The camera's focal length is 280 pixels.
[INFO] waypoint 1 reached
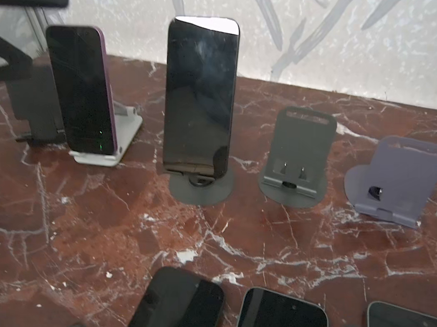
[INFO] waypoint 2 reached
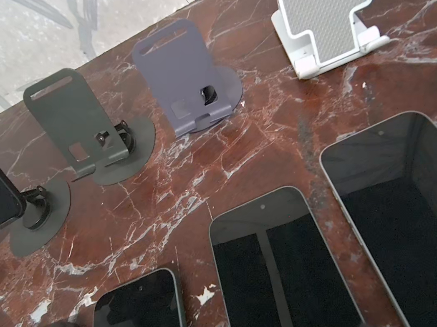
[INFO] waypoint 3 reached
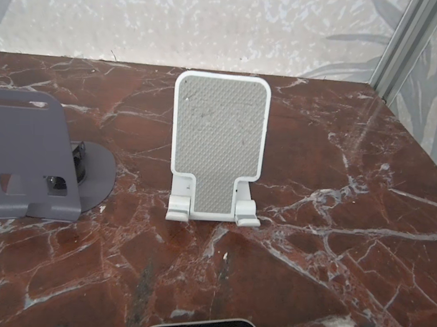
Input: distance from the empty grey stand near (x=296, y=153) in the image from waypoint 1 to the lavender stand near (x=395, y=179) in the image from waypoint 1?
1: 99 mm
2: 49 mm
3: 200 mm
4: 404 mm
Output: 1
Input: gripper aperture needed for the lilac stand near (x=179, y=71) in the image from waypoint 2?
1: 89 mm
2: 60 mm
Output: 2
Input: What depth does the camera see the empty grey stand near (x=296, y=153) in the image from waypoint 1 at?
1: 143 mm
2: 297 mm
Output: 2
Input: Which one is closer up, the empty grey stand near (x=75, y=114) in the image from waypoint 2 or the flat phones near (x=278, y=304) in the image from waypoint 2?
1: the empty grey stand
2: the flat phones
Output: 2
